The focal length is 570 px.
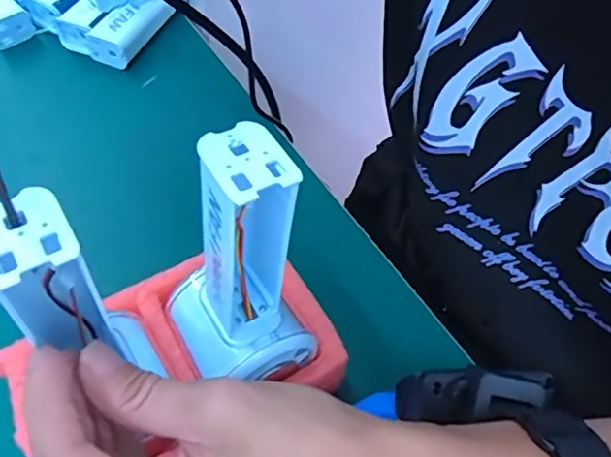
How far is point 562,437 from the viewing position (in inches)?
8.21

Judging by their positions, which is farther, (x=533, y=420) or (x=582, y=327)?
(x=582, y=327)

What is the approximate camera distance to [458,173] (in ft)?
0.996

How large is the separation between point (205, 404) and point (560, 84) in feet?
0.650

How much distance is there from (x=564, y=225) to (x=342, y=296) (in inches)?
5.06

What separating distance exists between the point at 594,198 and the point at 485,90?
7.2 centimetres

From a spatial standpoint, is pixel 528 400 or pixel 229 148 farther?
pixel 528 400

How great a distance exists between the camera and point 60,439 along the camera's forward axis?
0.161m

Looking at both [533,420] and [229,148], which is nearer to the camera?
[229,148]

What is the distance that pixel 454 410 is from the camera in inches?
9.86

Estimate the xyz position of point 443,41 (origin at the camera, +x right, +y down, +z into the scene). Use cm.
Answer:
(6.4, -8.7, 26.4)

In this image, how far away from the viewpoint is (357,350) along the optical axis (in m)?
0.334

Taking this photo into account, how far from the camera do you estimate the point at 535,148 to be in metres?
0.280

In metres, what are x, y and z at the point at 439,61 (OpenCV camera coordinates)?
(0.064, -0.079, 0.271)

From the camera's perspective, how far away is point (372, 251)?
1.155 feet

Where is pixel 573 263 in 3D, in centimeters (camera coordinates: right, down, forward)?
(13.8, 1.8, 29.9)

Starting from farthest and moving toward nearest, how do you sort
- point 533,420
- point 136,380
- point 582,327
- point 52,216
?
point 582,327 > point 533,420 > point 136,380 > point 52,216

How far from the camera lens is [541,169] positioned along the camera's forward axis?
0.284 metres

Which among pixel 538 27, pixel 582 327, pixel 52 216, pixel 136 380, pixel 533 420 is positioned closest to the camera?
pixel 52 216

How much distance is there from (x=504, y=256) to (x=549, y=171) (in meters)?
0.059

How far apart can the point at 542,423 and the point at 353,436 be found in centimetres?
8.0

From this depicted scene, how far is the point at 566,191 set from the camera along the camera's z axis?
28.1 centimetres
